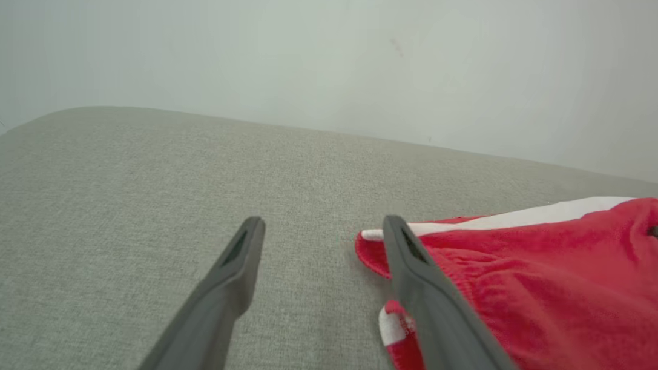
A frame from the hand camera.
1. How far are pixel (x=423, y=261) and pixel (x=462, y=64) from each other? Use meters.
Roughly 0.582 m.
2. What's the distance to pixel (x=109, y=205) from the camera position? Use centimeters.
20.5 cm.
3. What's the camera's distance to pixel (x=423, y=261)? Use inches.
That's 3.3 in.
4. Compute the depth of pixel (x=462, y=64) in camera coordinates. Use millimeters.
Looks like 562 mm.
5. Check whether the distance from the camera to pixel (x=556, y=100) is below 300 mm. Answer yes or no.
no
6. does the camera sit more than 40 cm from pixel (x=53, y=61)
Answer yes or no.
yes
